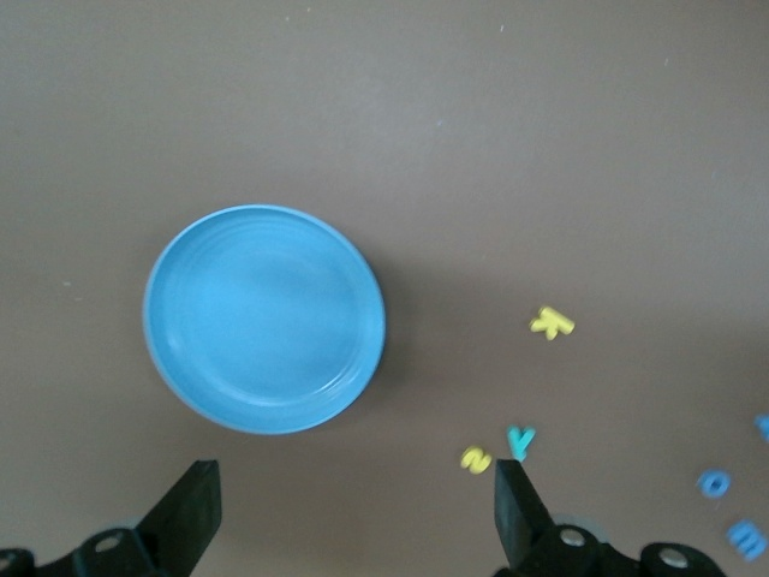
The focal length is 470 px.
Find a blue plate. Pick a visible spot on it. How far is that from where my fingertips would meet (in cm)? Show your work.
Where the fingertips would meet: at (359, 469), depth ≈ 16.4 cm
Blue plate: at (266, 307), depth ≈ 40.5 cm
Ahead = object depth - fingertip depth = 40.5 - 16.4 = 24.1 cm
Right of the fingertips ≈ -9.6 cm
Down from the fingertips ≈ -5.1 cm
Straight-line distance = √(ahead² + right² + down²) = √(24.1² + (-9.6)² + (-5.1)²) = 26.4 cm
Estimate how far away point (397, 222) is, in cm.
39.5
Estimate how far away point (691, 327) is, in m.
0.419
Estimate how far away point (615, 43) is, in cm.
36.6
